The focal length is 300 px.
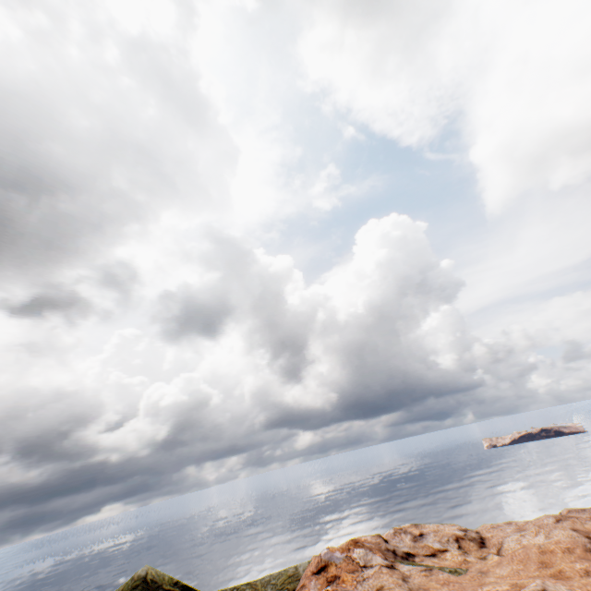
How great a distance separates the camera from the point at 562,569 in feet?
76.6

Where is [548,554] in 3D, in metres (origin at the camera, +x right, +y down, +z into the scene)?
(22.30, 22.79, 26.00)

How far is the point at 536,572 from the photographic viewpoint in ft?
78.6

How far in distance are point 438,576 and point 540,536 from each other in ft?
66.0

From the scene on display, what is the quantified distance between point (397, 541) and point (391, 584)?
55.5ft

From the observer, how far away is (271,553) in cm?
7875

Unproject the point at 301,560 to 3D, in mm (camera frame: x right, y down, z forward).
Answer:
(1428, 62952, 70312)

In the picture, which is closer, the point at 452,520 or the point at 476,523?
the point at 476,523

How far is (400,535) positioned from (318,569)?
51.8 ft

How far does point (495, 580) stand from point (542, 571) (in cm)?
423

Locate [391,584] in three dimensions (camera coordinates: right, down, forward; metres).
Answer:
(5.93, 17.97, 18.34)

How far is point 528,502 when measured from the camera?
243 feet

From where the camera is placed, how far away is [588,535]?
101ft

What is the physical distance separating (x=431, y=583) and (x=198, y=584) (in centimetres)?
7645

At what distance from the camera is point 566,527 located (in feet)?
102

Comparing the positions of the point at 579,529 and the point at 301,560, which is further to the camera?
the point at 301,560

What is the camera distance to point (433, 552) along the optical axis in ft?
101

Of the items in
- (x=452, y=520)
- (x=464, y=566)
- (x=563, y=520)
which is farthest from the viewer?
(x=452, y=520)

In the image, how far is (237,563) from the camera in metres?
76.9

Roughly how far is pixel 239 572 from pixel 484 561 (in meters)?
65.6

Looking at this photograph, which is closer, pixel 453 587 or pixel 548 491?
pixel 453 587

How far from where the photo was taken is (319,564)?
75.5 feet

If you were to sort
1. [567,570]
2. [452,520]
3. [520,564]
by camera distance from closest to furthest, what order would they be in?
[567,570] < [520,564] < [452,520]
